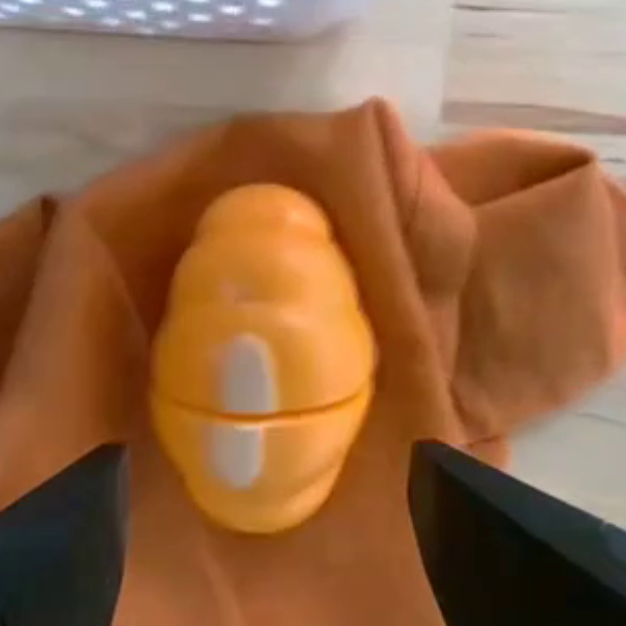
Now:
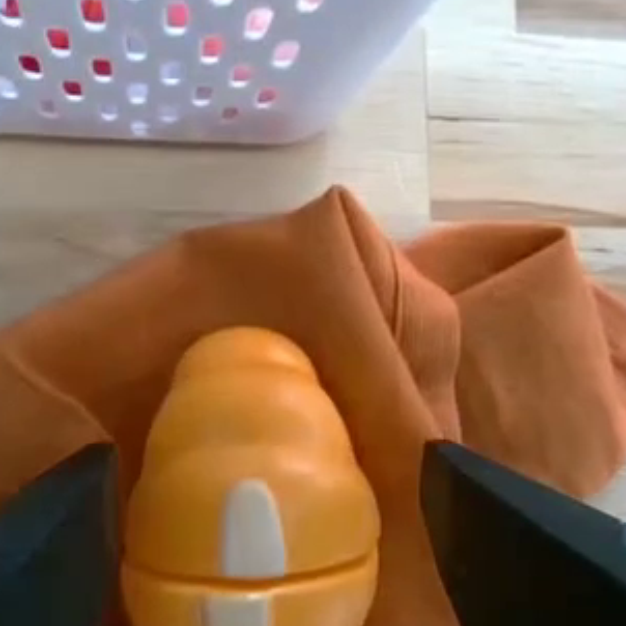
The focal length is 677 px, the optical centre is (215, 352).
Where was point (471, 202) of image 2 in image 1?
[489, 104]
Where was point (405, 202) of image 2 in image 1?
[416, 100]
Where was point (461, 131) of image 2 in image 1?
[490, 24]
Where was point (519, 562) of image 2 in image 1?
on the gripper
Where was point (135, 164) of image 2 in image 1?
[150, 56]
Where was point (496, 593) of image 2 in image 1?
on the gripper
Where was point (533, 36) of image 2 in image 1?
out of view
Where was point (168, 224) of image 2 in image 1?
[181, 121]
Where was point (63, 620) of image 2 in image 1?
on the gripper
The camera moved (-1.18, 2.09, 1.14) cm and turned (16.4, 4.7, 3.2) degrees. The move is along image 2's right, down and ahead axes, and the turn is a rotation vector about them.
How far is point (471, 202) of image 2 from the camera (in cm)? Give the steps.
Same point in image 1: (489, 104)
Lens distortion: small
Corrected for the turn = (489, 104) rotated by (-16.4, -4.7, -3.2) degrees = (404, 300)
Parallax in y = 300 - 202 = 98 px
Pixels from centre = 300 - 352 = -52 px
Depth = (focal length · move down - pixels from centre · move ahead) / parallax = (677 · 2.09 - (-52) · 1.14) / 98 = (1414.93 - (-59.28)) / 98 = 1474.21 / 98 = 15.0 cm
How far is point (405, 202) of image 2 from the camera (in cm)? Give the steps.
Same point in image 1: (416, 100)
Lens distortion: small
Corrected for the turn = (416, 100) rotated by (-16.4, -4.7, -3.2) degrees = (338, 299)
Parallax in y = 299 - 202 = 97 px
Pixels from centre = 299 - 352 = -53 px
Depth = (focal length · move down - pixels from centre · move ahead) / parallax = (677 · 2.09 - (-53) · 1.14) / 97 = (1414.93 - (-60.42)) / 97 = 1475.35 / 97 = 15.2 cm
